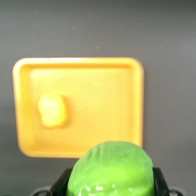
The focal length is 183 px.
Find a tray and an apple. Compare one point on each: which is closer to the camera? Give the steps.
Tray: pixel (105, 94), depth: about 49.5 cm
Apple: pixel (109, 184), depth: about 11.4 cm
Comparison: 11.4 < 49.5
Answer: apple
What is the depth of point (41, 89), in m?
0.499
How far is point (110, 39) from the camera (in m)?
0.475
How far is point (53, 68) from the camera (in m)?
0.489
